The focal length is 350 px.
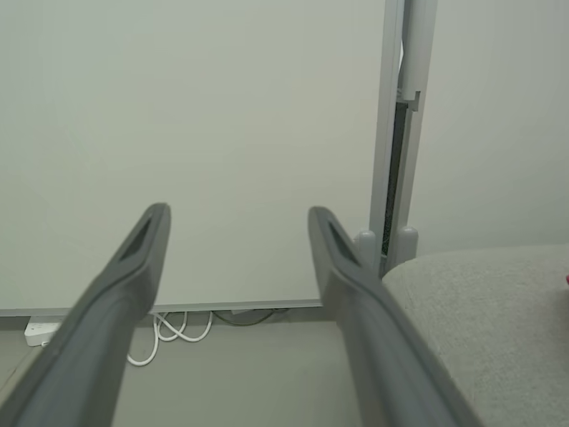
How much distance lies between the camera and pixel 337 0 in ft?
1.748

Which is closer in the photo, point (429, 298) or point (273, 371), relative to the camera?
point (429, 298)

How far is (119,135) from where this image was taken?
58.8 cm

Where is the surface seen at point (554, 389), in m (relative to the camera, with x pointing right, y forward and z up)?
(0.190, 0.266, -0.124)

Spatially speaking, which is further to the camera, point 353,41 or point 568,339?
point 353,41

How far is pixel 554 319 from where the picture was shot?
0.322 meters

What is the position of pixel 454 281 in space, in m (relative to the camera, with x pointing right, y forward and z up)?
(0.179, 0.396, -0.072)

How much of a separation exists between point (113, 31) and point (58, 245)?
0.435m

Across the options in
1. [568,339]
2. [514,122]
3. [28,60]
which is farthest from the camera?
[514,122]

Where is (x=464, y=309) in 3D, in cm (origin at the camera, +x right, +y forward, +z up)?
(16.9, 35.5, -9.1)

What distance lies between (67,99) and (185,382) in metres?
0.571

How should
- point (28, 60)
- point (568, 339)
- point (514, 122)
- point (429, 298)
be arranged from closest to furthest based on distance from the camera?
1. point (568, 339)
2. point (429, 298)
3. point (28, 60)
4. point (514, 122)

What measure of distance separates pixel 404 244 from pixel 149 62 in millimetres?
589

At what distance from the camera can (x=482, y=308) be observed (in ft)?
1.153

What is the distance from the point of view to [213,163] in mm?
627

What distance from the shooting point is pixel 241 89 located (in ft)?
1.888

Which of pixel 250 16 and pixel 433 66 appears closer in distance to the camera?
pixel 250 16

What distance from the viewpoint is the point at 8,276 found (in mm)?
691

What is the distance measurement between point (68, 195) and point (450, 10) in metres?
0.735

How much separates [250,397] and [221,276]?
0.762 feet

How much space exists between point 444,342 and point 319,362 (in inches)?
17.66

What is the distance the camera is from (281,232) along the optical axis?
70.1 cm

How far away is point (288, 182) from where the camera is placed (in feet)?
2.151
